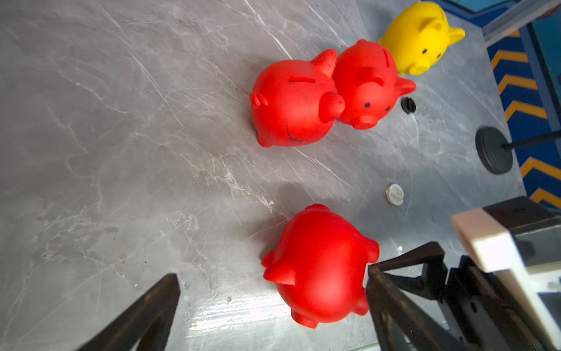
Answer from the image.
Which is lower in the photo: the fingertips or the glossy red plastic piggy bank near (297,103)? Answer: the fingertips
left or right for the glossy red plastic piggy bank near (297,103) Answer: right
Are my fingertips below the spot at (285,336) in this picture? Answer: no
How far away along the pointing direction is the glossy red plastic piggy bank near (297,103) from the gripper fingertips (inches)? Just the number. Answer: 6.5
